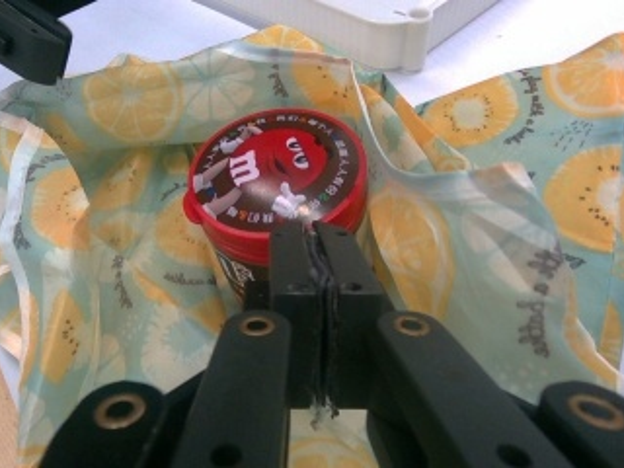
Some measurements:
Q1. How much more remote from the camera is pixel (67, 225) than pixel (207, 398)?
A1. 10.5 cm.

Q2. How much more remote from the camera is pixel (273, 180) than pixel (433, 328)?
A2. 7.0 cm.

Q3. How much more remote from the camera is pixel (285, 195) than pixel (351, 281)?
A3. 5.8 cm.

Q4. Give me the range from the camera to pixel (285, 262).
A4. It's about 8.9 cm away.

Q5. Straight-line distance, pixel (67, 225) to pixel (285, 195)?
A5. Just about 9.1 cm.

